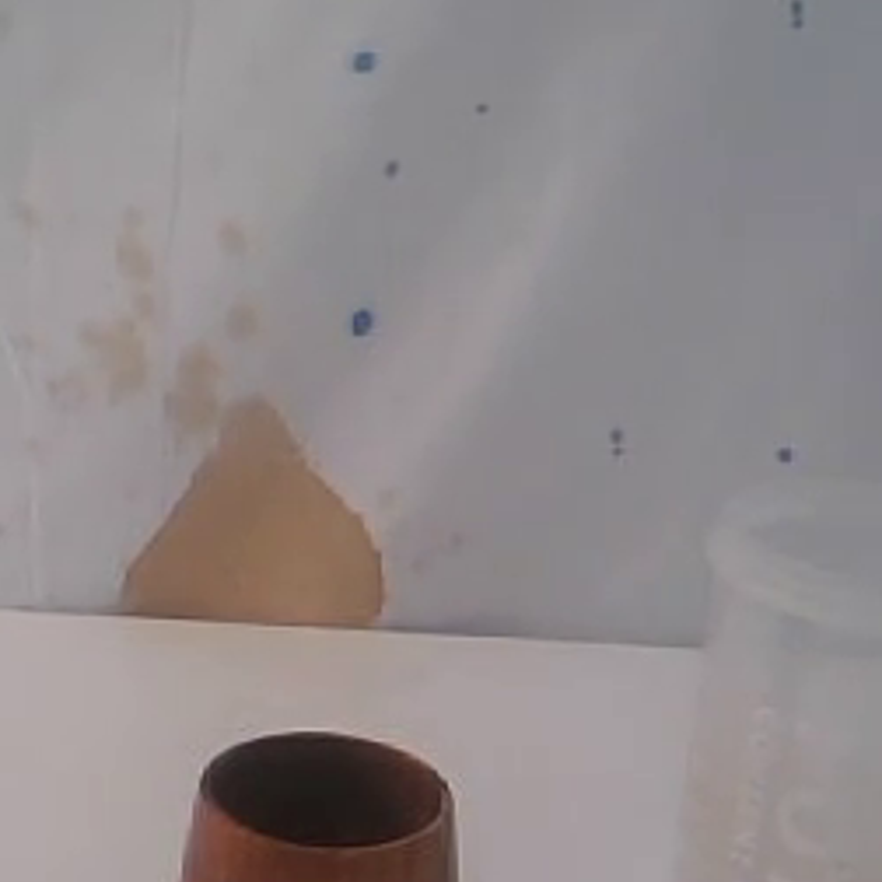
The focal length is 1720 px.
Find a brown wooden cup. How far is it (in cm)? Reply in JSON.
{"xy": [323, 859], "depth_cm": 41.7}
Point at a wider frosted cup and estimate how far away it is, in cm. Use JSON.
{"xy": [876, 747], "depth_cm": 45.2}
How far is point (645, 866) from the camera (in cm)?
58.2
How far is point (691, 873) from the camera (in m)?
0.514
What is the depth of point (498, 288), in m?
0.709
